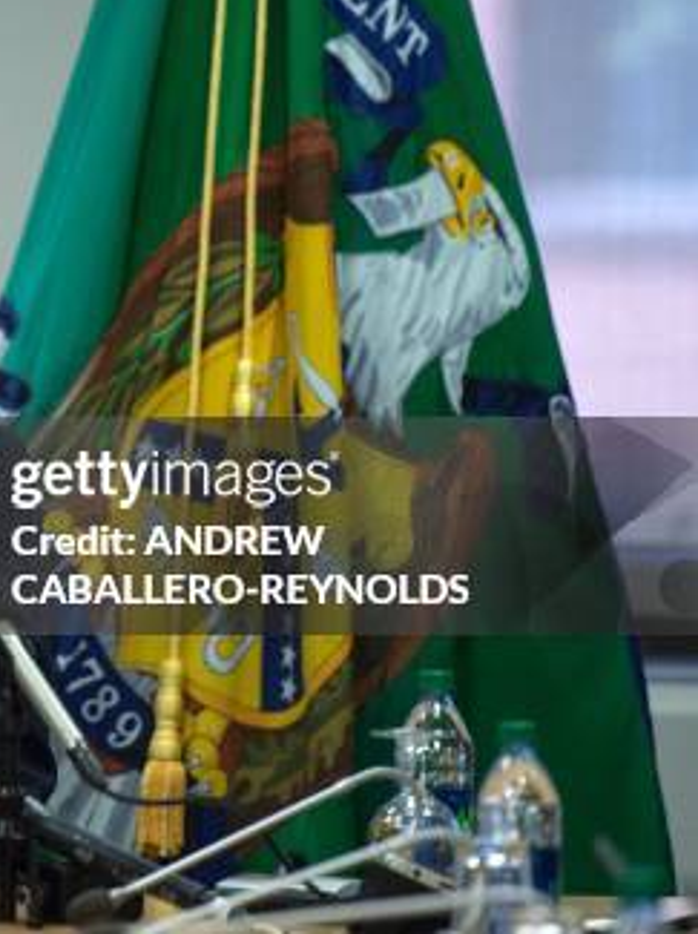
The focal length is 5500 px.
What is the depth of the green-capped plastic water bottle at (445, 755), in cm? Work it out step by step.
Endpoints: (421, 670), (469, 823)
Real size ≈ 22.1 cm
Size in the image = √((469 − 421)² + (823 − 670)²) = 160 px
Depth = focal length × real size ÷ size in the image = 5500 × 22.1 ÷ 160 = 759.7 cm
